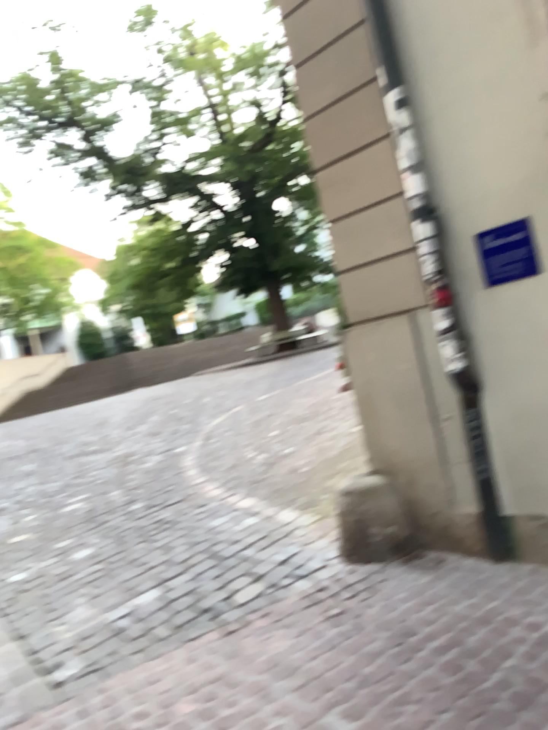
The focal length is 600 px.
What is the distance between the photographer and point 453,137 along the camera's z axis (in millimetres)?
3053

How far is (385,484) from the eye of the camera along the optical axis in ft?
12.0

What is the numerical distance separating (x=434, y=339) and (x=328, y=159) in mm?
1255

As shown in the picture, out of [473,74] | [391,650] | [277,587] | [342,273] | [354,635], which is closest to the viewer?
[391,650]

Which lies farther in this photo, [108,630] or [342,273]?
[342,273]

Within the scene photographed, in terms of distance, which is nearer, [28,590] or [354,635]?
[354,635]

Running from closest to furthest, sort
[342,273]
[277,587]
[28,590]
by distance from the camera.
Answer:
[277,587], [342,273], [28,590]

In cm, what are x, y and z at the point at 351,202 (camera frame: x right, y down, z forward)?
(45, -95, 354)

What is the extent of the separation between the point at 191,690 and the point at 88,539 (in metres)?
2.58

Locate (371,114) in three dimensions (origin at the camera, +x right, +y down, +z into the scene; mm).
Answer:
(540, -1401, 3367)

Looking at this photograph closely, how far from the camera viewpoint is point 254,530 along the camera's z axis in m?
4.33

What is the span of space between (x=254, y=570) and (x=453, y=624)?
1.37 metres

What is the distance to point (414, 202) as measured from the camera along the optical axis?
3.19 metres

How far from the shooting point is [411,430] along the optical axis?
350 centimetres

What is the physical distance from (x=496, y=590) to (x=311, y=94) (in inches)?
115

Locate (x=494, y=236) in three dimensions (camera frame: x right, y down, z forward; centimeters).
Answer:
(110, -63, 300)

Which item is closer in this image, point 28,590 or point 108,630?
point 108,630

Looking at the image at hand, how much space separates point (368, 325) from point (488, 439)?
954 millimetres

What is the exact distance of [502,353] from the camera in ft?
10.0

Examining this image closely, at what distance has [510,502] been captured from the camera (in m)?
3.15

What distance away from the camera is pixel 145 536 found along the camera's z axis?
4.66 m

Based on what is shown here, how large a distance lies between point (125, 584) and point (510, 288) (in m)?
2.88

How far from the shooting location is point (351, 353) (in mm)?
3707
